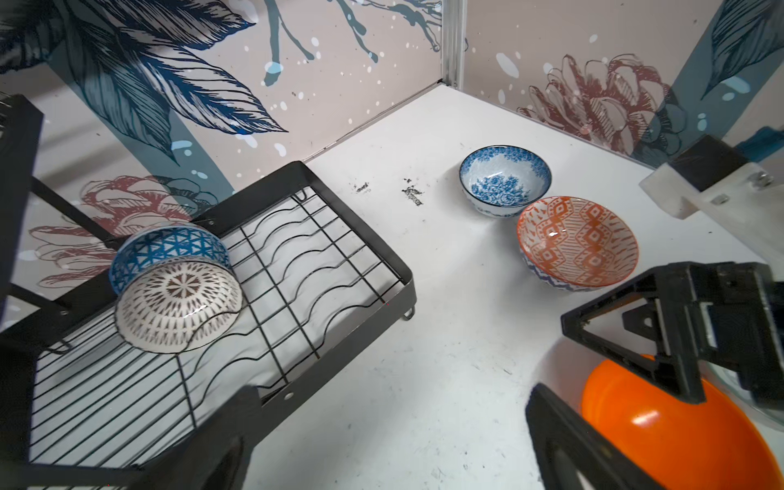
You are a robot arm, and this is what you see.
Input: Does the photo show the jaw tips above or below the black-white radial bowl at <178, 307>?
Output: below
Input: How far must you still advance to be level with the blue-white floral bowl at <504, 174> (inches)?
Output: 14.0 in
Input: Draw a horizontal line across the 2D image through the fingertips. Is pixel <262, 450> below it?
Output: yes
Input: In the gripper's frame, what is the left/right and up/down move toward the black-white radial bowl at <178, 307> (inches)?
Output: left 10.2 in; down 5.3 in
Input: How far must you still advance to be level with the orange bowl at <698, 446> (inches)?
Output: 2.5 in
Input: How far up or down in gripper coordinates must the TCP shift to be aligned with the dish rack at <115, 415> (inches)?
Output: down 7.8 in
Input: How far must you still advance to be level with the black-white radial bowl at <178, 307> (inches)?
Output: 8.3 in
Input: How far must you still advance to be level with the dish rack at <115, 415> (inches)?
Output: 4.8 in
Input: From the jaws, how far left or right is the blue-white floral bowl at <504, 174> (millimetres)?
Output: right 181 mm
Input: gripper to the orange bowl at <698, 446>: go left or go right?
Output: right
